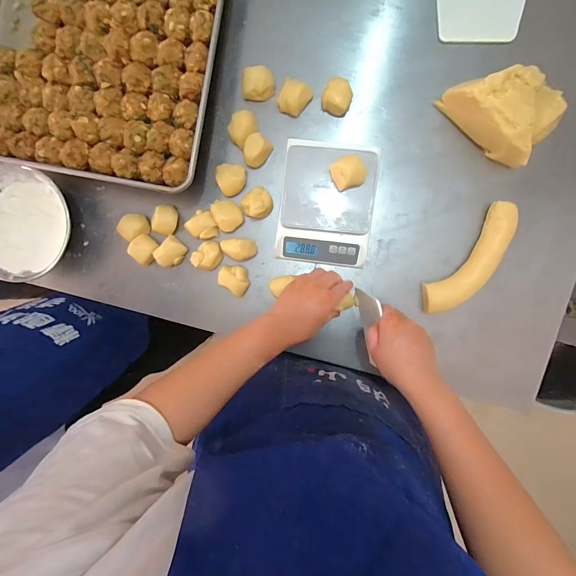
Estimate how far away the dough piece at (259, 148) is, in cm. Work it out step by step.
Opposite edges: (268, 140), (245, 165)
Actual size ≈ 5.4 cm
Size in pixels = √((268 − 245)² + (165 − 140)²) = 34 px
Focal length ≈ 310 px
Distance from the camera = focal length × actual size / size in pixels = 310 × 5.4 / 34 = 49.2 cm
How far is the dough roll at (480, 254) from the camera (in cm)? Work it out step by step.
Opposite edges: (517, 207), (426, 313)
Actual size ≈ 21.7 cm
Size in pixels = √((517 − 426)² + (313 − 207)²) = 140 px
Distance from the camera = focal length × actual size / size in pixels = 310 × 21.7 / 140 = 48.0 cm
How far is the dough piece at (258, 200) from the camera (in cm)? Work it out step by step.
Opposite edges: (240, 203), (273, 203)
Actual size ≈ 5.4 cm
Size in pixels = 273 − 240 = 33 px
Distance from the camera = focal length × actual size / size in pixels = 310 × 5.4 / 33 = 50.7 cm
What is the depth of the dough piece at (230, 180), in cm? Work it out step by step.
Opposite edges: (230, 163), (230, 197)
Actual size ≈ 5.5 cm
Size in pixels = 197 − 163 = 34 px
Distance from the camera = focal length × actual size / size in pixels = 310 × 5.5 / 34 = 50.1 cm
